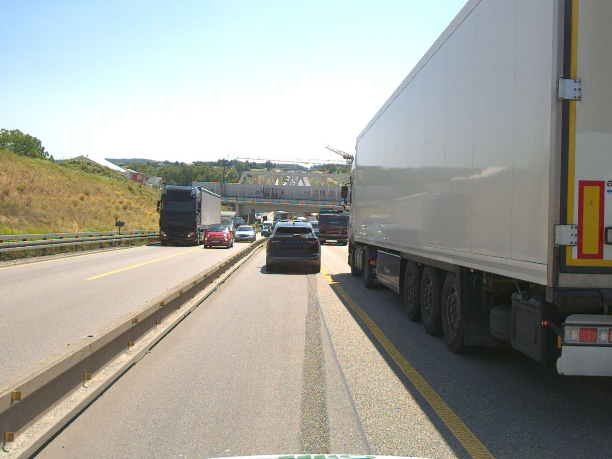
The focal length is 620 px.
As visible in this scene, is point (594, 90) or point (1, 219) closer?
point (594, 90)

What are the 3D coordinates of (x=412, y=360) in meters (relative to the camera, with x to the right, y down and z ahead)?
(1.25, 1.45, 7.22)

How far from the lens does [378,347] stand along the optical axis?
796 centimetres

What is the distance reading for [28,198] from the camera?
40.5 m

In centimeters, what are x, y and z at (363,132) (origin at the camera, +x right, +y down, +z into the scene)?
(152, -244, 1640)

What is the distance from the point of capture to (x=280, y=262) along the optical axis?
19326 mm

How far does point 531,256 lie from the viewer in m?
5.16

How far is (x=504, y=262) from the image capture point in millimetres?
5833

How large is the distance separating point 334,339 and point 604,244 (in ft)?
16.2

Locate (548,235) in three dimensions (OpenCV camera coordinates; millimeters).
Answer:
(1899, 45, 4877)

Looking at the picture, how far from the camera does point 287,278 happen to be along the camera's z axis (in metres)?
18.0

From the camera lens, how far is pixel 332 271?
20.9 metres

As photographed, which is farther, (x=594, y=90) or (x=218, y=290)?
(x=218, y=290)

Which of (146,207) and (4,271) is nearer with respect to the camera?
(4,271)

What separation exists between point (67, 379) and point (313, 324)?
17.2 ft

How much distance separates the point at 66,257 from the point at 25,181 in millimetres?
22321

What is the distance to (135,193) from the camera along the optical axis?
7830 centimetres

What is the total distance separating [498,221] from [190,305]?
6.15 meters

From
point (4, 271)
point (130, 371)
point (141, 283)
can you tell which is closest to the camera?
point (130, 371)

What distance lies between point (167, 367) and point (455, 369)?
10.3 ft

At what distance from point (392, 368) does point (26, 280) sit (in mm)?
12123

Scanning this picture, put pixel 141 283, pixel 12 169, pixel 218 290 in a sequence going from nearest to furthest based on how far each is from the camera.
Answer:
1. pixel 218 290
2. pixel 141 283
3. pixel 12 169

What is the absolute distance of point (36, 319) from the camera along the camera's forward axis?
9.57m
